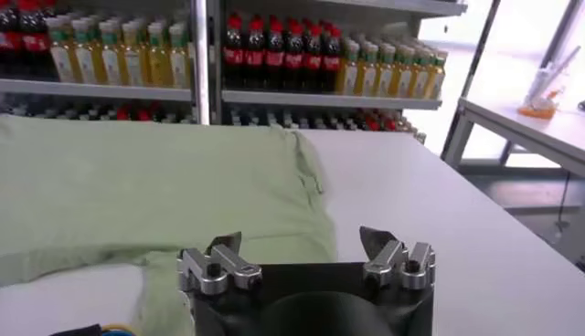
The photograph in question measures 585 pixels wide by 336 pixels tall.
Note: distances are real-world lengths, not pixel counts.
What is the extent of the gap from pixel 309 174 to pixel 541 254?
0.913ft

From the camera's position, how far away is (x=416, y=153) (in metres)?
0.504

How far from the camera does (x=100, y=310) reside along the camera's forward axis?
0.748 ft

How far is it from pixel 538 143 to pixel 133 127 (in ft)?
2.893

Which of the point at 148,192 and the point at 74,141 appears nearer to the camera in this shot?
the point at 148,192

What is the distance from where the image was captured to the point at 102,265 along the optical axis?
26.6cm

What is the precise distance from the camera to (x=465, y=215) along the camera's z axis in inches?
14.65

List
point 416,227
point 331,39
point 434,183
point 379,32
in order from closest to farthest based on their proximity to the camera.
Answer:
point 416,227 < point 434,183 < point 331,39 < point 379,32

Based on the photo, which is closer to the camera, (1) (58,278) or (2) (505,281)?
(1) (58,278)

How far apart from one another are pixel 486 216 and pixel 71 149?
55.9 cm

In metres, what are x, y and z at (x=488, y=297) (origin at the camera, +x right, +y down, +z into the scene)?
(0.174, 0.113, 0.271)

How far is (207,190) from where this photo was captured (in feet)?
1.205

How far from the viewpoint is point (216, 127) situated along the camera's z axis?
51.7 centimetres

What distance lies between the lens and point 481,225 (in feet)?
1.178

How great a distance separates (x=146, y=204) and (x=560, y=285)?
1.412 feet

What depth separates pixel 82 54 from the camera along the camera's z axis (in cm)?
70.1

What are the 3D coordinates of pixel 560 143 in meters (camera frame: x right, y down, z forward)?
(0.591, -0.062, 0.671)

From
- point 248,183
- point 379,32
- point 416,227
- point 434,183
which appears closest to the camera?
point 416,227

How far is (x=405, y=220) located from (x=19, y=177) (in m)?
0.457

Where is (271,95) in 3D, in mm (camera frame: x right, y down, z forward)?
(-62, -197, 782)

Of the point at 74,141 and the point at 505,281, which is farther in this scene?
the point at 74,141

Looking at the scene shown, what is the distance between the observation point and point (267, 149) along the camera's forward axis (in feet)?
1.548

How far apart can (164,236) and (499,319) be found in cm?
30.8
